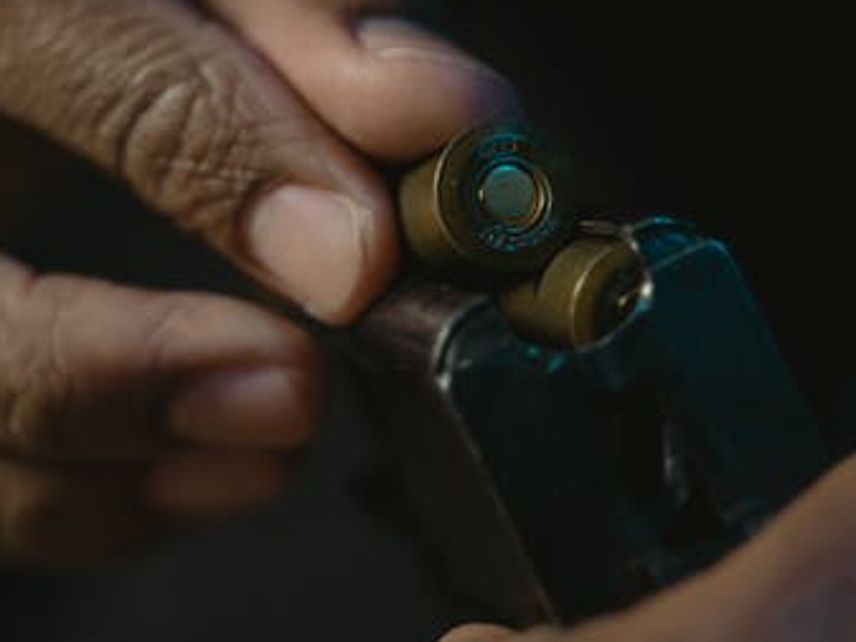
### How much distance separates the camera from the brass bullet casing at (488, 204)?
18.0 centimeters

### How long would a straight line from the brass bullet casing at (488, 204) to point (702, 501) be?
2.3 centimeters

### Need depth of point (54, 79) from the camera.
19.7 centimeters

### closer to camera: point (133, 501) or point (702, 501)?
point (702, 501)

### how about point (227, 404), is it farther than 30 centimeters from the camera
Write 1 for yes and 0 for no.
0

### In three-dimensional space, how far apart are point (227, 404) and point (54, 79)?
2.4 centimeters

